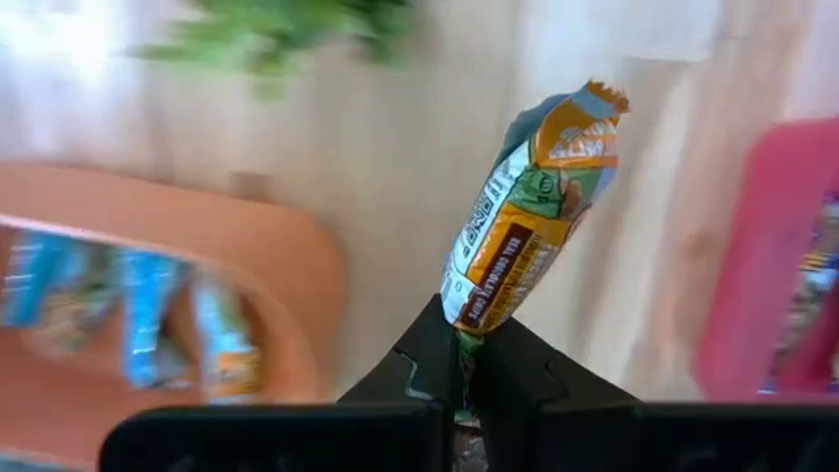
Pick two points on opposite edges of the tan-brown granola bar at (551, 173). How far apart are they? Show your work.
Real span ≈ 5.2 cm
Endpoints: (452, 323), (609, 87)
Span in the image = sqrt((609 - 452)^2 + (323 - 87)^2) = 283 px
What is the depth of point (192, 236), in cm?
16.6
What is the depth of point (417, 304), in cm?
27.9
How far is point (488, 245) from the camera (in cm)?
7.6
